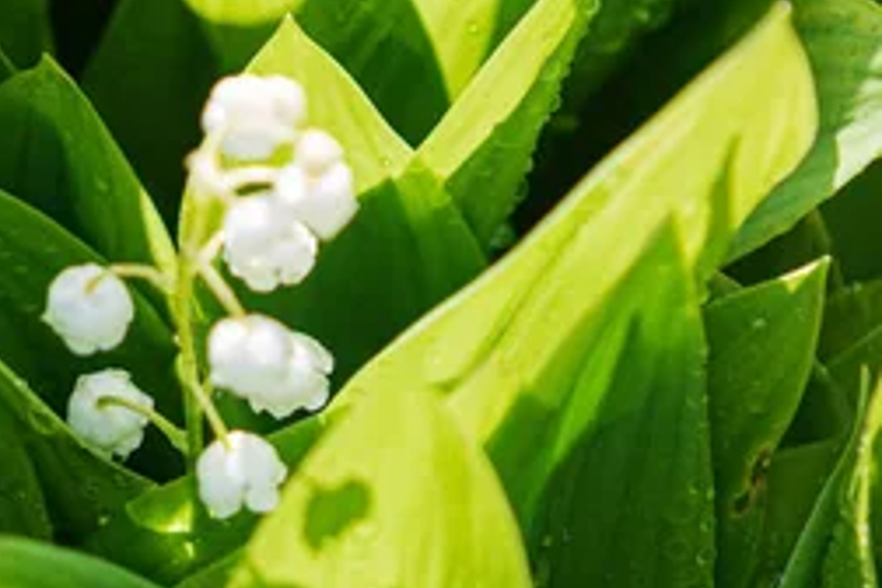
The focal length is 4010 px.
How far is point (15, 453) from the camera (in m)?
0.433
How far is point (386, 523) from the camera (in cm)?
38.2
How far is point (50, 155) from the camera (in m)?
0.470
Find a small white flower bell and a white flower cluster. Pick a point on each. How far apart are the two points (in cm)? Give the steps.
Small white flower bell: pixel (271, 365), depth ≈ 39.8 cm
White flower cluster: pixel (257, 250), depth ≈ 39.5 cm
Offset in the image plane ≈ 1.1 cm
Depth offset = 39.8 − 39.5 = 0.3 cm
Straight-line distance = √(offset in the image plane² + depth offset²) = √(1.1² + 0.3²) = 1.1 cm
